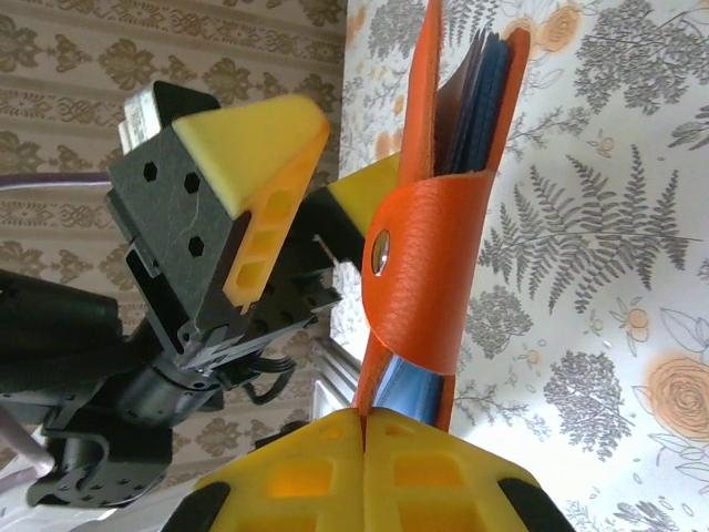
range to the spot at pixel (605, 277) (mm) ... 249
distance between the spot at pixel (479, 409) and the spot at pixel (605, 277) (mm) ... 157
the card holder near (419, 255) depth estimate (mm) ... 87
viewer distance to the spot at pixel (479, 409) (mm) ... 351
